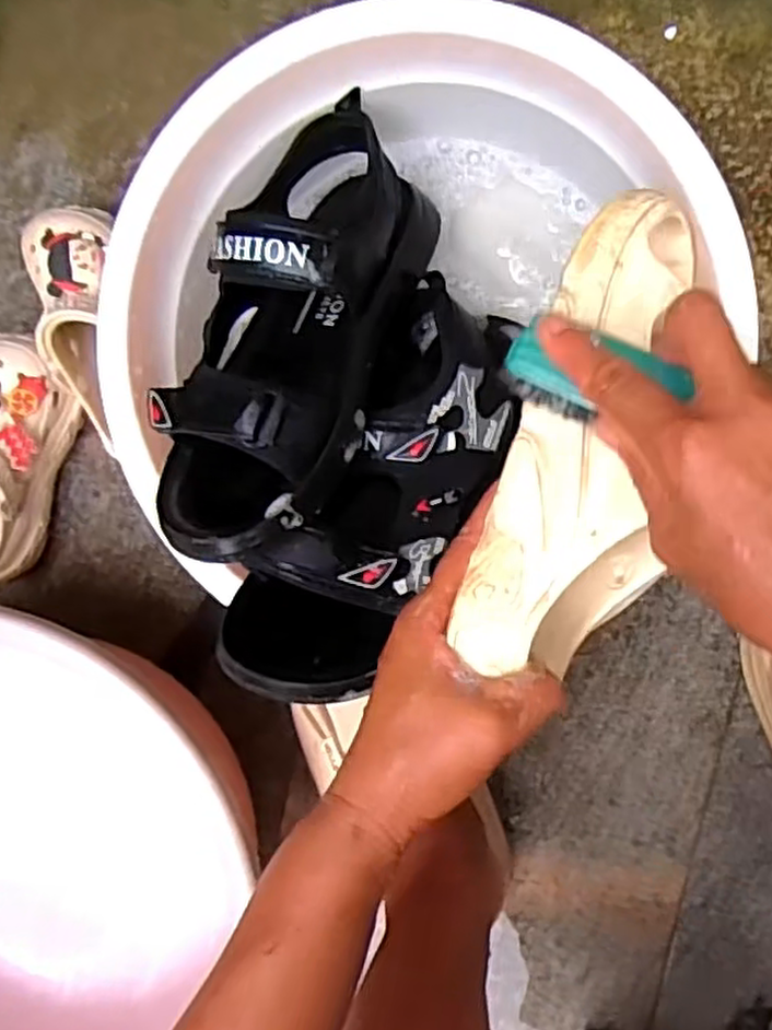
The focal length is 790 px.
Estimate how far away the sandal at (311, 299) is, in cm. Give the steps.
Edges: (360, 97), (173, 547)
Real size ≈ 27.0 cm
Size in the image = √((360 - 173)² + (547 - 97)²) = 487 px
Depth = focal length × real size / size in the image = 790 × 27.0 / 487 = 43.8 cm
